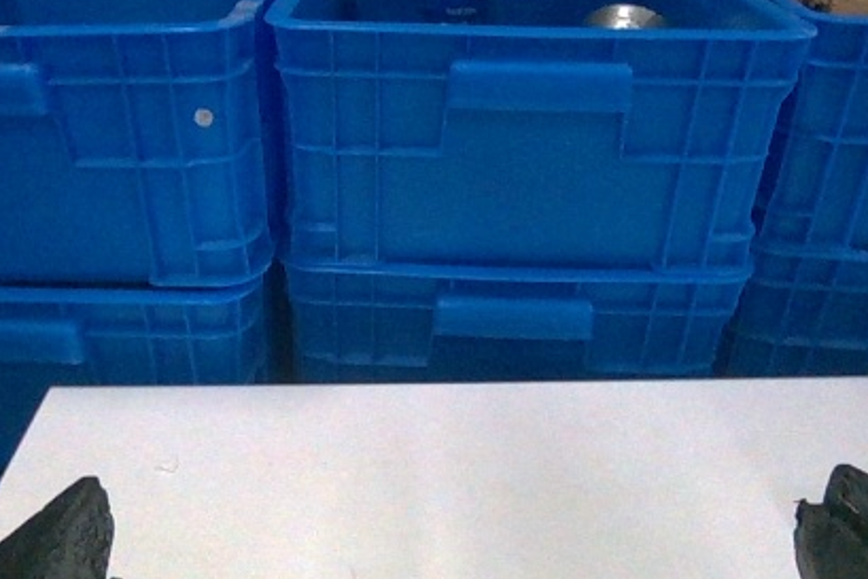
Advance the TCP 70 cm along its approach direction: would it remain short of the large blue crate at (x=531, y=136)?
no
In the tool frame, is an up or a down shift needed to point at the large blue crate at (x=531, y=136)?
down
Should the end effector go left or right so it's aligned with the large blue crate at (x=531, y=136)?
right
